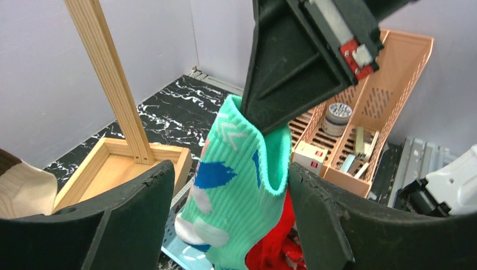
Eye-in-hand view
The horizontal direction the teal-green sock located at [255, 187] must move in the image to reach the brown-and-beige banded sock located at [28, 185] is left.
The depth of the teal-green sock located at [255, 187] relative to the brown-and-beige banded sock located at [28, 185], from the camera's perspective: closer.
